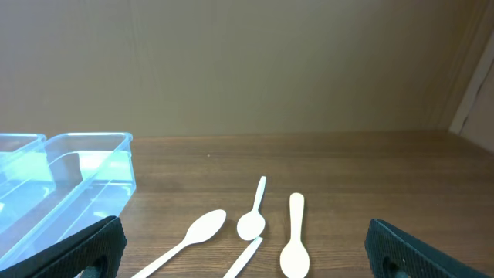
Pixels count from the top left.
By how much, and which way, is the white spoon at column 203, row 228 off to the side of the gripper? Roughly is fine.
6 cm left, approximately.
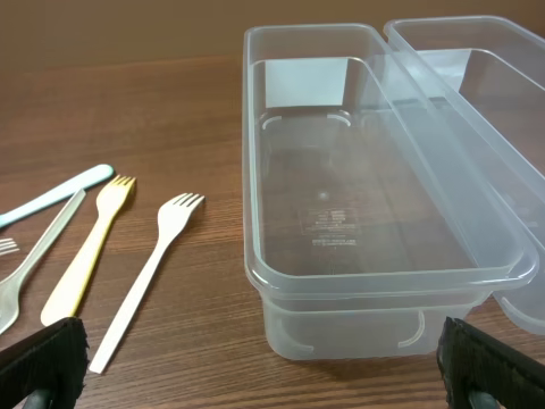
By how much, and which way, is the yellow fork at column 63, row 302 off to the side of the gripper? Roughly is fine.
14 cm left, approximately.
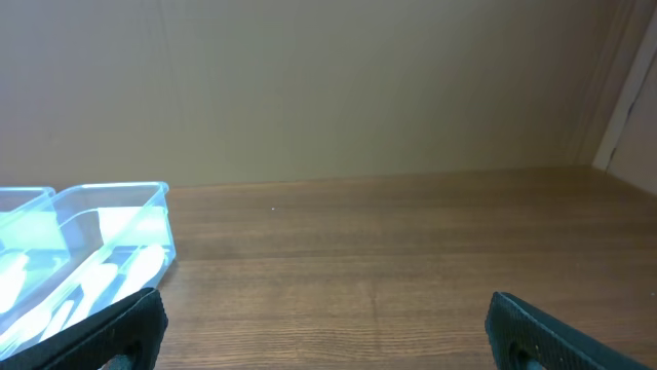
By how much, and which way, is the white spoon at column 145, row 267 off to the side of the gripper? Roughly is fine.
22 cm left, approximately.
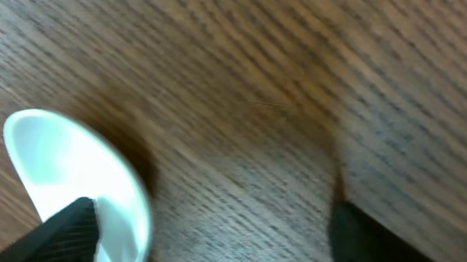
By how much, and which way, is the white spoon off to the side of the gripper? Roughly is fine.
4 cm left, approximately.
